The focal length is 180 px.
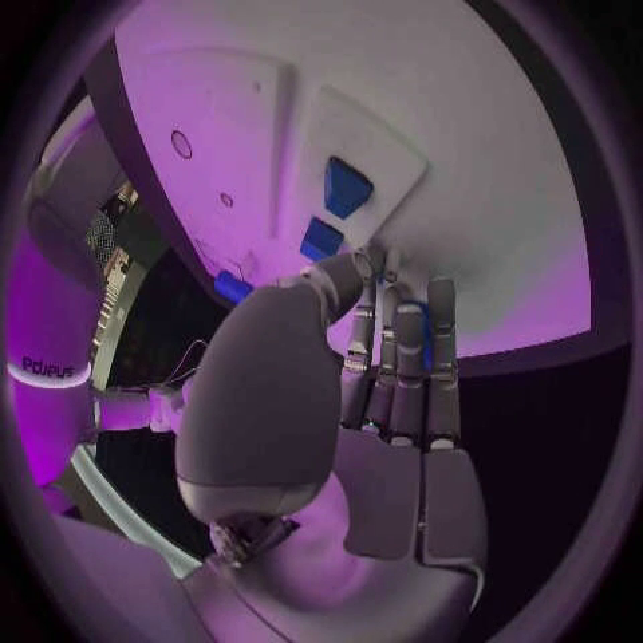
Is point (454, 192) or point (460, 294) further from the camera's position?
point (460, 294)

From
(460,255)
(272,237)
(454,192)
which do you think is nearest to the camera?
(454,192)

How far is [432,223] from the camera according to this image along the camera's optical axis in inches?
3.24

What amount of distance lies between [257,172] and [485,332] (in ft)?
0.675

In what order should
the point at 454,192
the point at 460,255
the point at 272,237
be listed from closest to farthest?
the point at 454,192 → the point at 460,255 → the point at 272,237

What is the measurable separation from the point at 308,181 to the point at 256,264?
13.9 cm

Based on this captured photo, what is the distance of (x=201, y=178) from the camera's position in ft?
0.361

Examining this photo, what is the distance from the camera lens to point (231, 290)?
259 mm

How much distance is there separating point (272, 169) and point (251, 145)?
17 millimetres

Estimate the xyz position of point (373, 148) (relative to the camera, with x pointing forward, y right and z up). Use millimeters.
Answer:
(62, 21, 59)

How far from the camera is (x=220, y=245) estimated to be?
178 mm

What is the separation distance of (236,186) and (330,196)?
8.3 centimetres

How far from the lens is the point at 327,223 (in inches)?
4.19

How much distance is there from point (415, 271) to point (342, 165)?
0.076 metres

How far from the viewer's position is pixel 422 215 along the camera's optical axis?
0.268 ft

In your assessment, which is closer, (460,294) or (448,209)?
(448,209)

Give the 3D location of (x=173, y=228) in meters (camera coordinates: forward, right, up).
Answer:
(0.234, -0.260, 0.128)

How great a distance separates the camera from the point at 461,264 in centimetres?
9.1

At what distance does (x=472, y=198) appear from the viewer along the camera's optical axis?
60mm

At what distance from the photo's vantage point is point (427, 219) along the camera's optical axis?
0.268ft

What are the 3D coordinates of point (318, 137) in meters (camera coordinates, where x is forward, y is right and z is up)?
(0.067, -0.002, 0.067)

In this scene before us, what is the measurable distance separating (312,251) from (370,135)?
6.0cm

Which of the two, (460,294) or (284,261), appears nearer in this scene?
(460,294)
